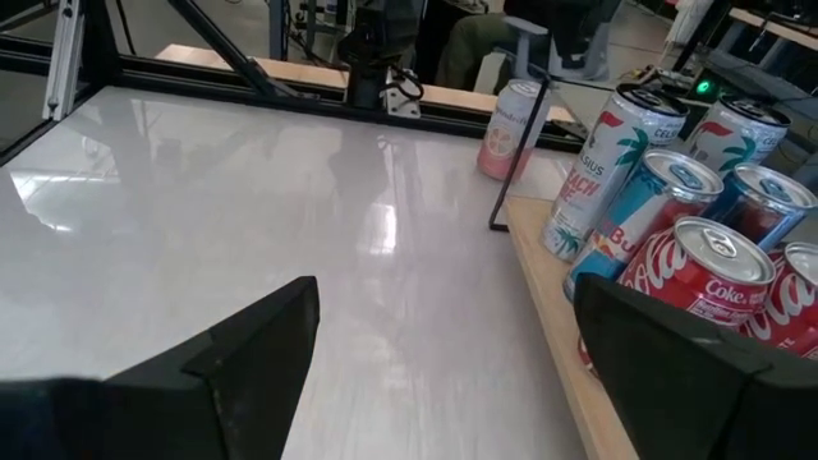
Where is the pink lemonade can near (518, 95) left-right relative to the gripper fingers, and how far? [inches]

Right: 4.6 inches

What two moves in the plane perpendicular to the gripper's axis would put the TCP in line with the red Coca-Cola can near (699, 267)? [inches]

Right: 5.8 inches and down: 1.6 inches

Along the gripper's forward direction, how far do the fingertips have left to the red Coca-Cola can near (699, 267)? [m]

0.104 meters

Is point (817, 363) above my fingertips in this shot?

No

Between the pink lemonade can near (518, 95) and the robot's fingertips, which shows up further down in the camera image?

The robot's fingertips

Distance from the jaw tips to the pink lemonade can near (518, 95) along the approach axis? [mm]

403 millimeters

